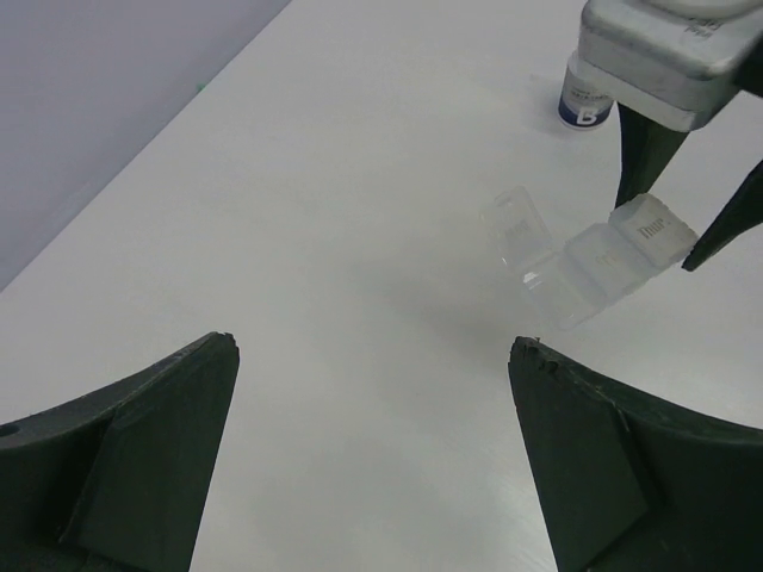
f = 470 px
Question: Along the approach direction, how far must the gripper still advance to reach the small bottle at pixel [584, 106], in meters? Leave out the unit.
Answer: 0.336

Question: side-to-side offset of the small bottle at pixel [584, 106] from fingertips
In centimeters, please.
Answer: right 20.0

